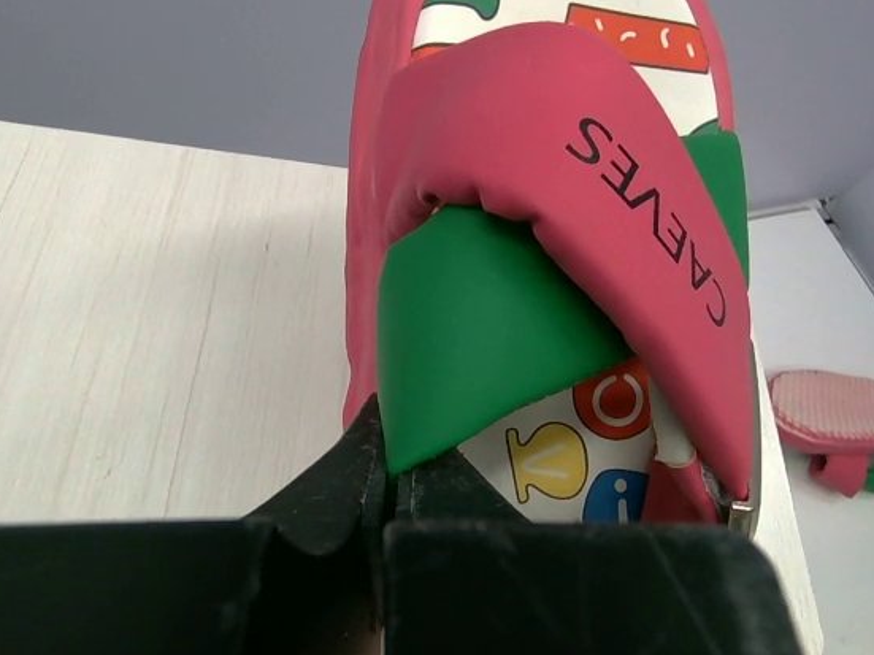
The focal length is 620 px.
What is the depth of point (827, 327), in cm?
73.5
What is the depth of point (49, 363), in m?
0.22
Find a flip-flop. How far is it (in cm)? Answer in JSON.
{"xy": [865, 429], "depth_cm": 58.9}
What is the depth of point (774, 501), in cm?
24.3
